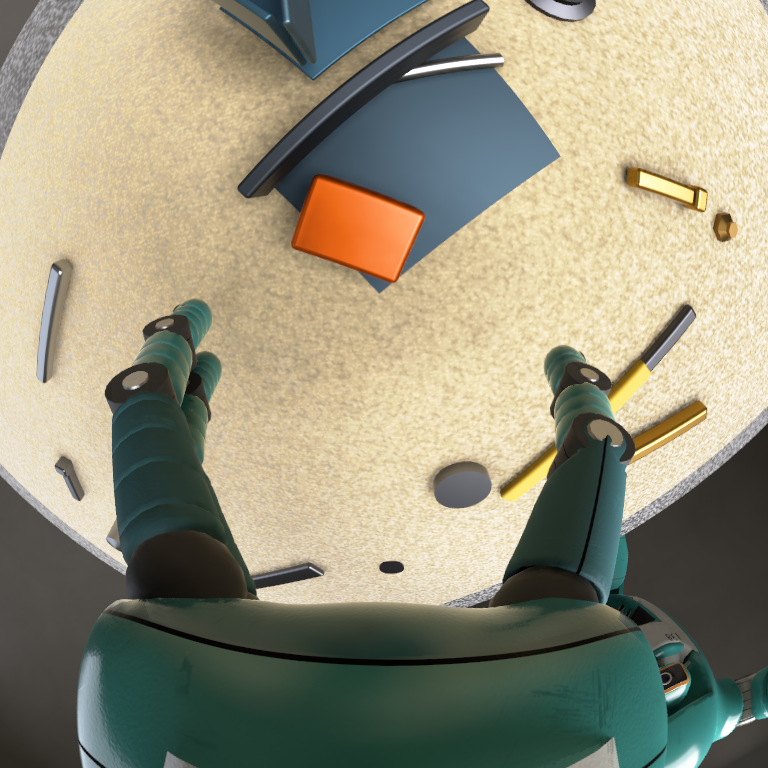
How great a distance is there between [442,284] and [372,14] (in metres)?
0.15

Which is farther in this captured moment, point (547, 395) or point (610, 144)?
point (547, 395)

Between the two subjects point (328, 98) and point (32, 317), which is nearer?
point (328, 98)

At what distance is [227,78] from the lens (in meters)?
0.11

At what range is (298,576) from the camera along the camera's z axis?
0.33 m

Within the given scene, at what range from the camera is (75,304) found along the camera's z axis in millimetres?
172

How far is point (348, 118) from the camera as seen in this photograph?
128mm

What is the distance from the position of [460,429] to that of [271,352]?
0.13 m

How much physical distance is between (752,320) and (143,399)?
0.38 metres

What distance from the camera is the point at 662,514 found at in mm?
1405

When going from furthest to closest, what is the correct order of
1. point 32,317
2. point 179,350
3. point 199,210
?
1. point 32,317
2. point 199,210
3. point 179,350

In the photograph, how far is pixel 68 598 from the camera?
0.94 meters

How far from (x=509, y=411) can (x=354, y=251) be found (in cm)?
14.4

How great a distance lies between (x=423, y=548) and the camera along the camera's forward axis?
309mm

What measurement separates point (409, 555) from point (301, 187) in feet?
1.06

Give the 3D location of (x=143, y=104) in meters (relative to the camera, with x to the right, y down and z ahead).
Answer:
(-0.130, -0.151, 0.111)

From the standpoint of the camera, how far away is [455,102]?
0.12 m

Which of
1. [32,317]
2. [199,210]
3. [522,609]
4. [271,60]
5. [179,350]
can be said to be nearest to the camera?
[522,609]

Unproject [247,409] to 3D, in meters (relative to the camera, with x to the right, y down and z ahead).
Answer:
(-0.091, 0.017, 0.218)

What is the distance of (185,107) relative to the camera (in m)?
0.12

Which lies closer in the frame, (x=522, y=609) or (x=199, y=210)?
(x=522, y=609)

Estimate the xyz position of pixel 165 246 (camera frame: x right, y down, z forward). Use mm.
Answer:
(-123, -78, 158)

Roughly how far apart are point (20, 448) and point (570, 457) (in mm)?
549
